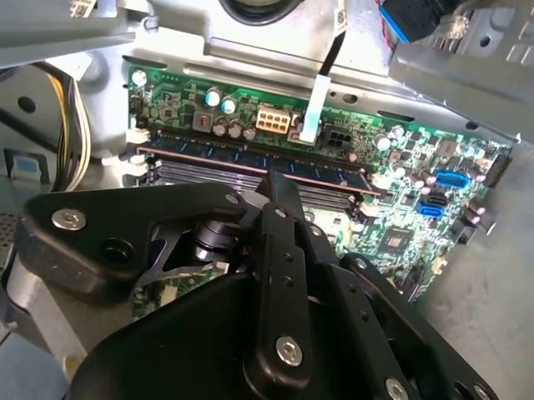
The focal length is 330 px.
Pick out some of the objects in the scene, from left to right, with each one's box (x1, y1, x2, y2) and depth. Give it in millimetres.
green motherboard: [128, 67, 511, 301]; 225 mm
black plastic connector: [380, 0, 461, 42]; 144 mm
black plastic connector: [399, 263, 428, 302]; 267 mm
black plastic connector: [421, 192, 449, 208]; 225 mm
black plastic connector: [448, 218, 476, 245]; 234 mm
black plastic connector: [484, 154, 512, 188]; 215 mm

